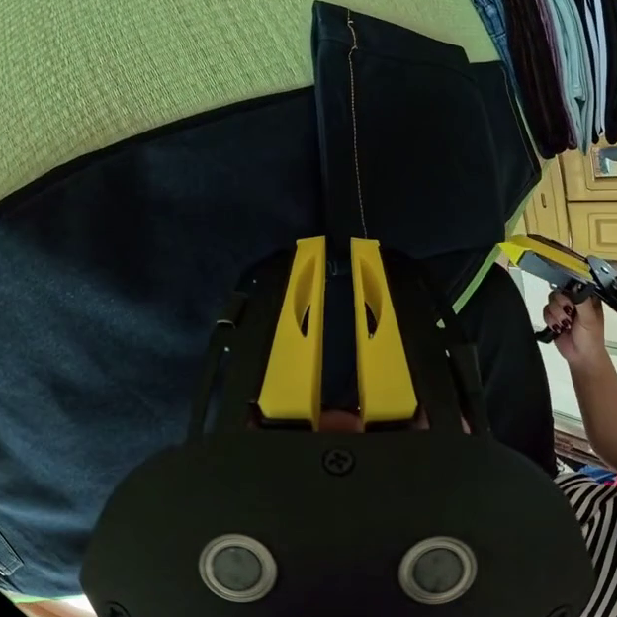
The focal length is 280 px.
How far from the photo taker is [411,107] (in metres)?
0.212

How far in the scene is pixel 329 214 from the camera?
0.215 metres

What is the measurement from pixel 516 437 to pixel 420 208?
0.361 m

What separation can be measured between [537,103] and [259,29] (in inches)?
21.42

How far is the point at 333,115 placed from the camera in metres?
0.192

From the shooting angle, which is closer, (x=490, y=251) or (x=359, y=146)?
(x=359, y=146)

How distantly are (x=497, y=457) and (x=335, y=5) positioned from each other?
35.2cm

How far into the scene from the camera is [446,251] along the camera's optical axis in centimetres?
28.2

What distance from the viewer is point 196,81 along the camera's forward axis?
0.153 m

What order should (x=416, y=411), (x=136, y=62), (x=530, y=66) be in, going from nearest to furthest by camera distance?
(x=416, y=411)
(x=136, y=62)
(x=530, y=66)

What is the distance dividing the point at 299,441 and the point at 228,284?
161 mm

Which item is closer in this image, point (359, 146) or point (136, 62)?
point (136, 62)

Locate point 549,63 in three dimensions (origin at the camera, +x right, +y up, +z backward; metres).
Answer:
(0.454, 0.440, -0.252)

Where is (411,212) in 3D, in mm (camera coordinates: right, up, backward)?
(99, 91, -245)

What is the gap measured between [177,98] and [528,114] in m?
0.619

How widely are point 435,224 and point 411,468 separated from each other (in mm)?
264

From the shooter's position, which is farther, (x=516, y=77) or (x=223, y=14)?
(x=516, y=77)

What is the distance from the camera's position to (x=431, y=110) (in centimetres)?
22.1

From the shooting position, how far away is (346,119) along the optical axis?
0.645 ft

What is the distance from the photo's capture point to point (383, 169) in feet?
0.726

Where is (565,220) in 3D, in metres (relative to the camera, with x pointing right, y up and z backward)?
(1.663, 0.491, -1.249)

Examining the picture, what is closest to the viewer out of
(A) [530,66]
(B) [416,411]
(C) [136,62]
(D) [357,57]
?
(B) [416,411]

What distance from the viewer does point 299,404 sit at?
7.0 centimetres
